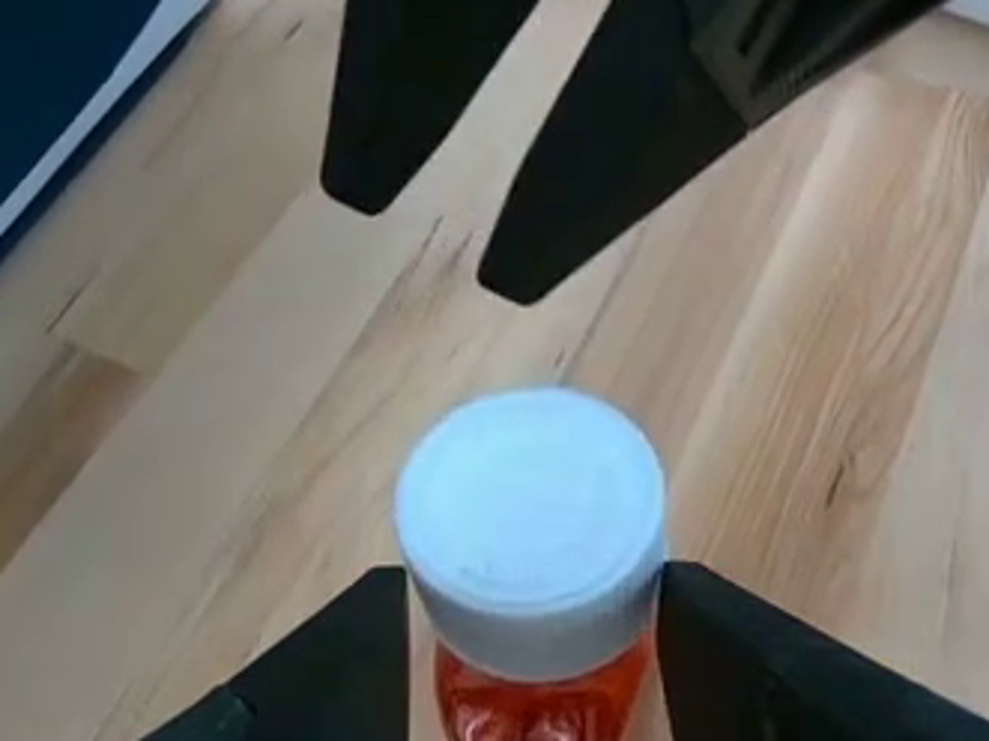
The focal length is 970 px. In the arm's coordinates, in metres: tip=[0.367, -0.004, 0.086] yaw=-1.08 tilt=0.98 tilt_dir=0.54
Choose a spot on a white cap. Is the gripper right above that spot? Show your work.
White cap: pixel (533, 503)
Where the gripper would land: (545, 609)
Offset right in the picture ≈ -0.001 m
Offset up in the picture ≈ 0.007 m
Picture right, in the arm's axes = (cos(yaw), sin(yaw)) = (cos(-1.08), sin(-1.08)) = (0.471, -0.882)
Picture up, in the arm's axes = (-sin(yaw), cos(yaw)) = (0.882, 0.471)
Move = offset right × picture right + offset up × picture up = -0.001 × (0.471, -0.882) + 0.007 × (0.882, 0.471) = (0.006, 0.004) m
Target = tip + move = (0.367, -0.004) + (0.006, 0.004) = (0.373, 0.000) m
Distance to move = √(0.006² + 0.004²) = 0.007 m
Lined up (within 0.02 m)? 0.007 < 0.02, so yes
